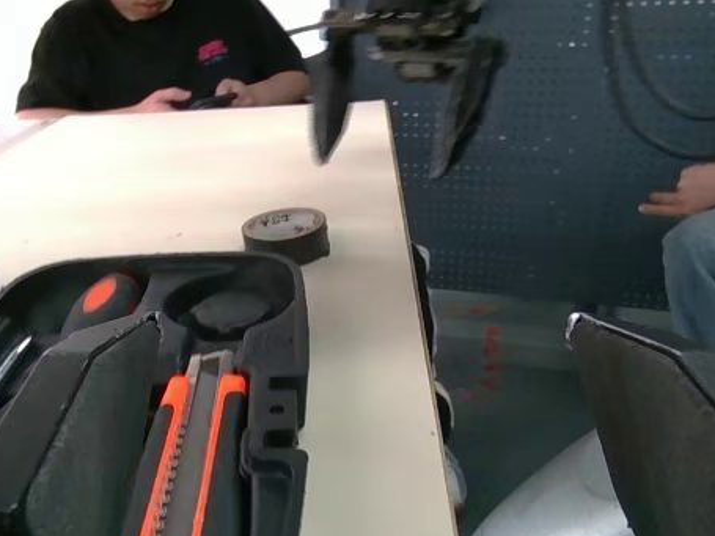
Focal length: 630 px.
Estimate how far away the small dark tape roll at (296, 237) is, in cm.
36.4
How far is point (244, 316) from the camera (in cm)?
27.4
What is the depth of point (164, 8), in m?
1.117
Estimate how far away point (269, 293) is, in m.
0.288
